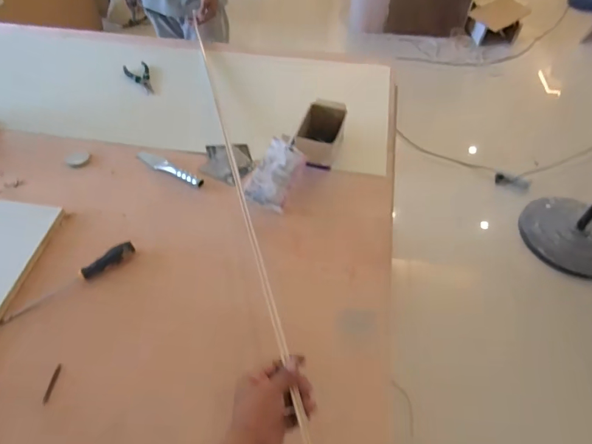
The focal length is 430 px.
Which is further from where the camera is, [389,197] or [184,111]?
[184,111]

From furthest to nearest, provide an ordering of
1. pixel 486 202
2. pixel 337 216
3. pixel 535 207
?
pixel 486 202 > pixel 535 207 > pixel 337 216

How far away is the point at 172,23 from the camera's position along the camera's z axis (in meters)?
1.607

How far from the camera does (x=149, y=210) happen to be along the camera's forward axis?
2.885ft

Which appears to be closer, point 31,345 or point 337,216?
point 31,345

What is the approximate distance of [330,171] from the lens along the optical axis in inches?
38.06

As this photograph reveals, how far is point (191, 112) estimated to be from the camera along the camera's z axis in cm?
136.4

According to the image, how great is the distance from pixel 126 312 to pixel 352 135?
64.4cm

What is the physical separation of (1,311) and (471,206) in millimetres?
1987

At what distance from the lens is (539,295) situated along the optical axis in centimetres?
194.1

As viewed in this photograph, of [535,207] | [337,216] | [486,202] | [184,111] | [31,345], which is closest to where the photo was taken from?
[31,345]

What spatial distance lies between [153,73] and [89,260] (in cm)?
75.1

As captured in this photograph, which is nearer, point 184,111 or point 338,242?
point 338,242

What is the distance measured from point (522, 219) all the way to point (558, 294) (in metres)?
0.340

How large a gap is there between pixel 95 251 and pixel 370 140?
2.154ft

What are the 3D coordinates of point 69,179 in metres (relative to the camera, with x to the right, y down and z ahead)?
(-0.514, -0.096, 0.941)

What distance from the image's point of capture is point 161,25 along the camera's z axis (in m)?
1.621

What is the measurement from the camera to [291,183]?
0.878 metres

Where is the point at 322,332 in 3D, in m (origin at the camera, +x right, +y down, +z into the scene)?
(0.044, 0.190, 0.751)

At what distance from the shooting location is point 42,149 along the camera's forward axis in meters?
0.971

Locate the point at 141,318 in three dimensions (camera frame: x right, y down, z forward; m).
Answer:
(-0.275, 0.171, 0.753)

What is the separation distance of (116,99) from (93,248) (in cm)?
68.4

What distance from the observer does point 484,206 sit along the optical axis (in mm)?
2095
